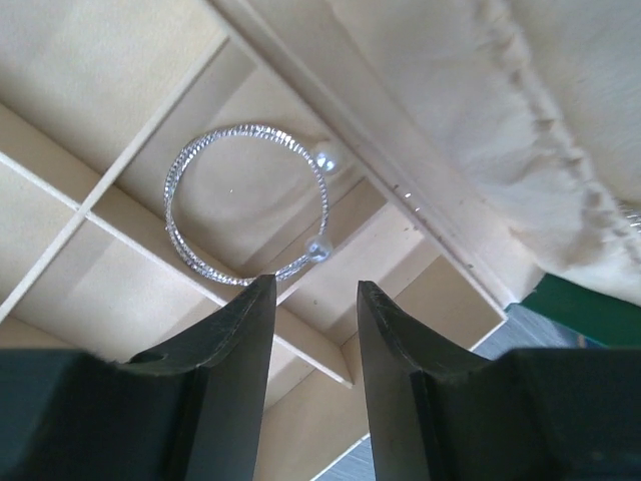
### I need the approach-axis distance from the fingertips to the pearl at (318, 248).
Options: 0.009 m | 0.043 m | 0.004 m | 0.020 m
0.020 m

